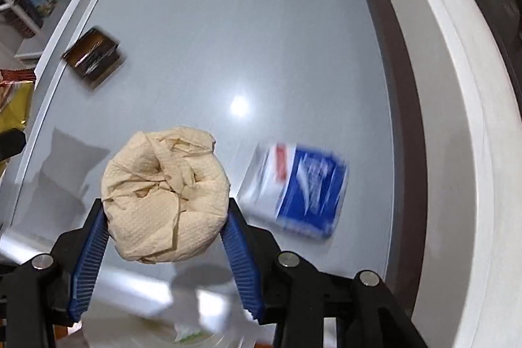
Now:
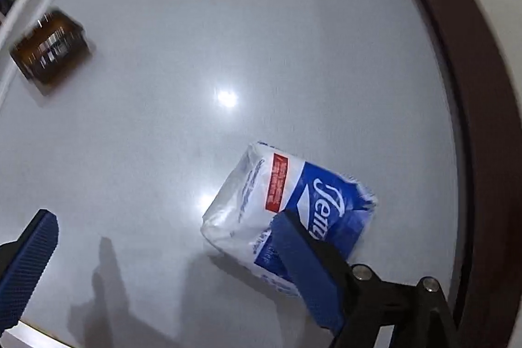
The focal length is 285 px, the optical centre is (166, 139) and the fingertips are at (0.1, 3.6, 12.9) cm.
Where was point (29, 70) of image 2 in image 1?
[75, 76]
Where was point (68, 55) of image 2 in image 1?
[106, 64]
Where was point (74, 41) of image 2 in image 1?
[111, 53]
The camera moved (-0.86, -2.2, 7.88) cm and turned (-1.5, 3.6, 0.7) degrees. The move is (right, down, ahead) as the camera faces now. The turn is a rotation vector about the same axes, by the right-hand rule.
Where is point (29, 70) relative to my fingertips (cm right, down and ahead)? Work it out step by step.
In image 1: (75, 76)
Lens distortion: too large to triangulate
Estimated depth: about 18.5 cm
Right of the camera: about -10.0 cm
Down from the camera: about -5.0 cm
From the fingertips = (right, down, depth) - fingertips = (-10.0, -5.0, 18.5) - (0.1, 3.6, 12.9) = (-10.1, -8.6, 5.6) cm
Between the fingers? no
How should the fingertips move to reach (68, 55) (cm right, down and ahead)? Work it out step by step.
In image 1: (106, 64)
Lens distortion: too large to triangulate
Estimated depth: about 19.5 cm
Right of the camera: about -7.2 cm
Down from the camera: about -6.2 cm
From the fingertips = (right, down, depth) - fingertips = (-7.2, -6.2, 19.5) - (0.1, 3.6, 12.9) = (-7.3, -9.8, 6.6) cm
Between the fingers? no
